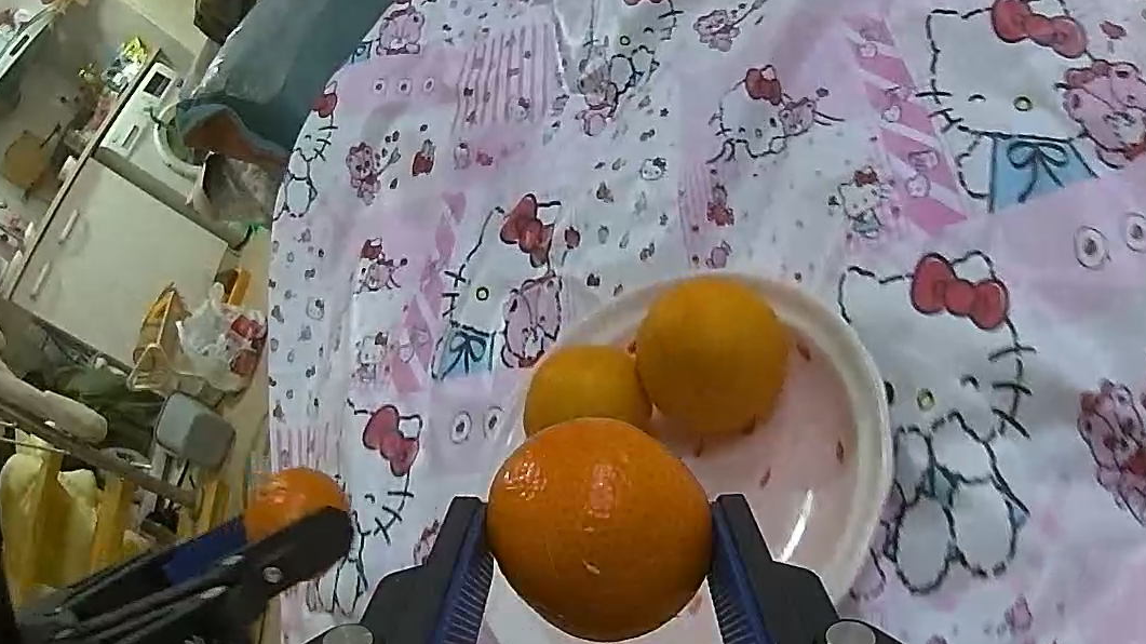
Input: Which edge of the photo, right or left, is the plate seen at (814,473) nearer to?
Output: right
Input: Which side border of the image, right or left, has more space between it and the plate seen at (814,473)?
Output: left
